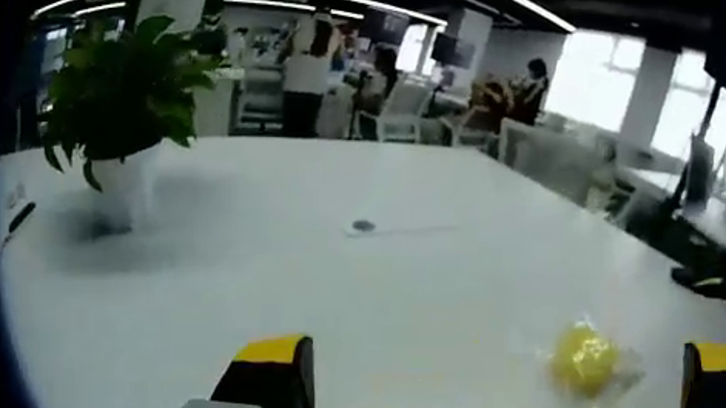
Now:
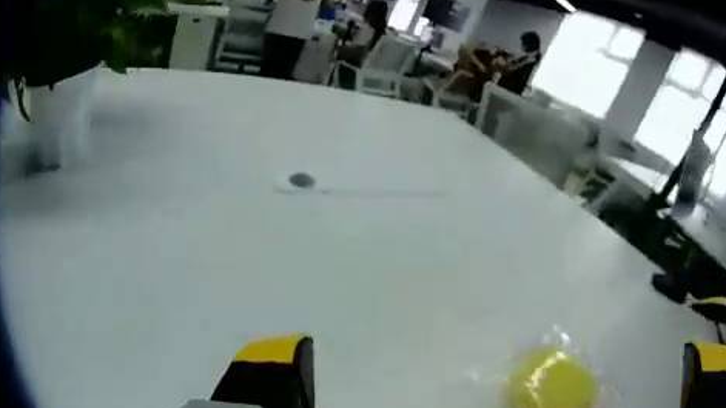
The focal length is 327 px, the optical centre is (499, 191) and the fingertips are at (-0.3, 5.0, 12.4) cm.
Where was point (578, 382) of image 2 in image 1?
[601, 351]
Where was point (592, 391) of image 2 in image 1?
[613, 357]
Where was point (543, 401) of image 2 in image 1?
[577, 364]
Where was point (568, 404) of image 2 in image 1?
[595, 368]
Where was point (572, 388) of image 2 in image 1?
[596, 356]
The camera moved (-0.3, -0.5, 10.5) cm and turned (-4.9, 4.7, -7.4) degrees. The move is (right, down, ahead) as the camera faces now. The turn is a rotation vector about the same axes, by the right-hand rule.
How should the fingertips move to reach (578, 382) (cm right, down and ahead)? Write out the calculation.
In image 1: (601, 351)
Lens distortion: significant, but it mostly cancels in the depth
Corrected for the turn = (601, 351) rotated by (4.9, -4.7, 7.4) degrees = (551, 324)
Parallax in y = 324 - 382 = -58 px
Pixels from centre = 324 - 191 = 133 px
Depth = (focal length * move down - pixels from centre * move ahead) / parallax = (327 * (-0.5) - 133 * 10.5) / (-58) = (-163.5 - 1396.5) / (-58) = -1560 / (-58) = 26.9 cm
Right of the camera: about 7.6 cm
Down from the camera: about 18.4 cm
From the fingertips = (right, down, depth) - fingertips = (7.6, 18.4, 26.9) - (-0.3, 5.0, 12.4) = (7.9, 13.4, 14.5) cm
If I closed now, would that point be between the fingertips? no
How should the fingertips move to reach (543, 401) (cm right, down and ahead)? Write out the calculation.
In image 1: (577, 364)
Lens distortion: too large to triangulate
Estimated depth: about 22.8 cm
Right of the camera: about 3.6 cm
Down from the camera: about 17.4 cm
From the fingertips = (right, down, depth) - fingertips = (3.6, 17.4, 22.8) - (-0.3, 5.0, 12.4) = (3.9, 12.4, 10.4) cm
If I closed now, would that point be between the fingertips? no
